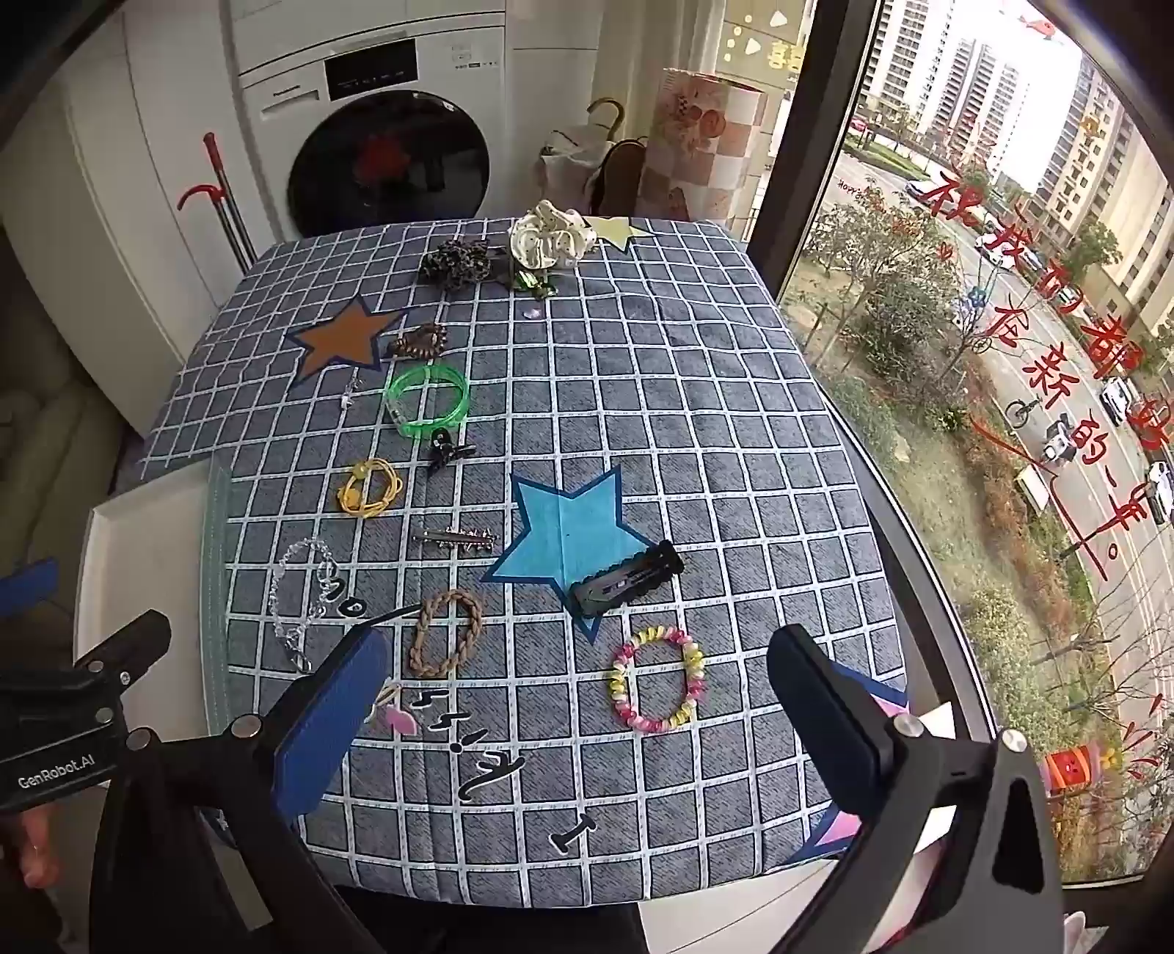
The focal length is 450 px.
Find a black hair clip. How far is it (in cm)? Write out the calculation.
Position in the image: (637, 574)
Opposite edges: (572, 607), (678, 555)
Size in the image = sqrt((678 - 572)**2 + (607 - 555)**2) = 118 px
True size ~ 8.4 cm
Depth = focal length * true size / size in the image = 450 * 8.4 / 118 = 32.0 cm
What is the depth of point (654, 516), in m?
0.344
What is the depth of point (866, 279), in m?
0.766
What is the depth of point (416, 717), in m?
0.261
